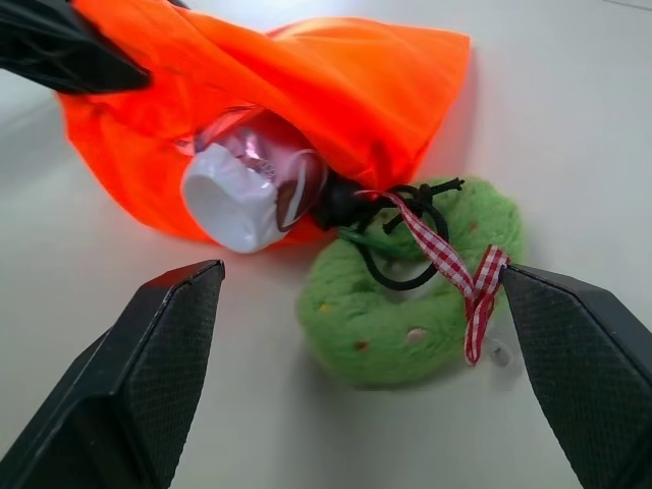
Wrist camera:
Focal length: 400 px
Q1. Where along the depth axis is point 366,397, counting from the camera?
A1. 114 mm

Q2. Where along the depth axis is point 544,388, counting from the camera?
A2. 80 mm

Q3. Where along the depth axis is point 119,106, counting from the camera?
A3. 155 mm

Q4. Where along the depth axis is point 41,61, counting from the camera?
A4. 134 mm

